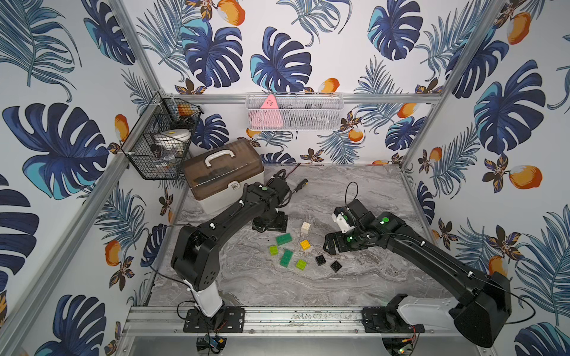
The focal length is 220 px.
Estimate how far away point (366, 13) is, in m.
0.733
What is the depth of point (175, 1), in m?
0.707
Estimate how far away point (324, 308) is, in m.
0.789
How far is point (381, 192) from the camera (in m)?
1.121
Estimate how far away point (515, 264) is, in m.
0.641
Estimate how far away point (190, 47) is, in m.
0.809
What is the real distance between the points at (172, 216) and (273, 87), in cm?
76.9
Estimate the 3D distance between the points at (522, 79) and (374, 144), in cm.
56.7
